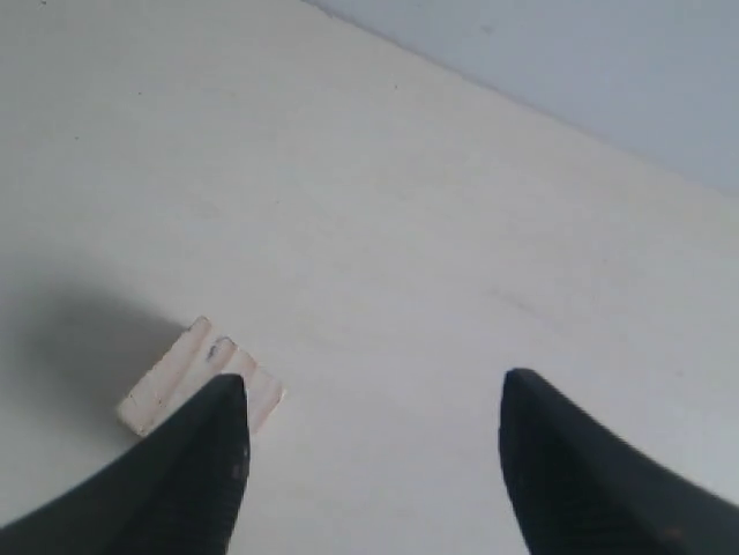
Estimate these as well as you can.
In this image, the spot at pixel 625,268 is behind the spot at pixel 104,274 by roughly 87 millimetres.
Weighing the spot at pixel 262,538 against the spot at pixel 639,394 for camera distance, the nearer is the spot at pixel 262,538.
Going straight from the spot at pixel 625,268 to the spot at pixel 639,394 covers 79 millimetres.
